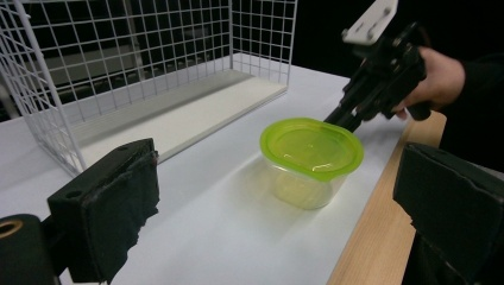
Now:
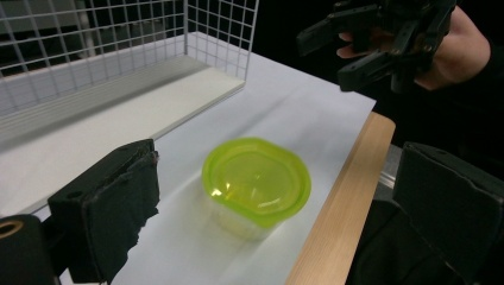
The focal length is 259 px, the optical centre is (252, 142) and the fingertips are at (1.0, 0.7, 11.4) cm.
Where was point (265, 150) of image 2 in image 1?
[314, 127]
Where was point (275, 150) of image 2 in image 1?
[322, 125]
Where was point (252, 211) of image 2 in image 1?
[310, 169]
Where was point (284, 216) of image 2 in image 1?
[341, 172]
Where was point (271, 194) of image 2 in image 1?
[326, 158]
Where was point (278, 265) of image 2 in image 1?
[338, 230]
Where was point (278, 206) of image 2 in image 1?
[333, 167]
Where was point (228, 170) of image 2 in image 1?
[283, 143]
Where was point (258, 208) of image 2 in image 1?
[315, 168]
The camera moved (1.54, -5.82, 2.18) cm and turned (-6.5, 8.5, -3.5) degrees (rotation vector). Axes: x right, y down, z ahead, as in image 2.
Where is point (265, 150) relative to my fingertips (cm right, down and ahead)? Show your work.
Match in image 1: (314, 127)
Lens distortion: small
Without the rotation = (314, 127) rotated by (6.5, -8.5, 3.5) degrees = (277, 101)
Parallax in y = 101 − 150 = -49 px
Pixels from centre = 101 − 142 = -41 px
Depth = (focal length × move down − pixels from centre × move ahead) ÷ parallax = (259 × (-5.82) − (-41) × 2.18) ÷ (-49) = (-1507.38 − (-89.38)) ÷ (-49) = -1418 ÷ (-49) = 28.9 cm
Right of the camera = (x − centre x) × depth ÷ focal length = (265 − 252) × 28.9 ÷ 259 = 1.5 cm
Down from the camera = (y − centre y) × depth ÷ focal length = (150 − 142) × 28.9 ÷ 259 = 0.9 cm
From the fingertips = (right, down, depth) − fingertips = (1.5, 0.9, 28.9) − (1.0, 0.7, 11.4) = (0.5, 0.2, 17.5) cm
Between the fingers? no
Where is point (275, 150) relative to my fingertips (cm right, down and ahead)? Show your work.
Match in image 1: (322, 125)
Lens distortion: small
Without the rotation = (322, 125) rotated by (6.5, -8.5, 3.5) degrees = (284, 99)
Parallax in y = 99 − 150 = -51 px
Pixels from centre = 99 − 142 = -43 px
Depth = (focal length × move down − pixels from centre × move ahead) ÷ parallax = (259 × (-5.82) − (-43) × 2.18) ÷ (-51) = (-1507.38 − (-93.74)) ÷ (-51) = -1413.64 ÷ (-51) = 27.7 cm
Right of the camera = (x − centre x) × depth ÷ focal length = (275 − 252) × 27.7 ÷ 259 = 2.5 cm
Down from the camera = (y − centre y) × depth ÷ focal length = (150 − 142) × 27.7 ÷ 259 = 0.9 cm
From the fingertips = (right, down, depth) − fingertips = (2.5, 0.9, 27.7) − (1.0, 0.7, 11.4) = (1.5, 0.2, 16.3) cm
Between the fingers? no
